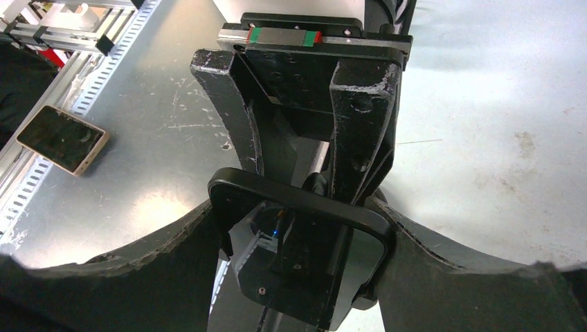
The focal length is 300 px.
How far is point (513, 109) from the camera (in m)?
0.369
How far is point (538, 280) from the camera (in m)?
0.043
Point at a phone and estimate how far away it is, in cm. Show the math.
Location: (57, 135)
Edges: (49, 160), (75, 116)
Apparent span = sqrt((75 - 49)**2 + (160 - 116)**2) = 51 px
Real span ~ 7.9 cm
Distance = focal length * real span / apparent span = 300 * 7.9 / 51 = 46.5 cm
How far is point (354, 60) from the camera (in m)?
0.102
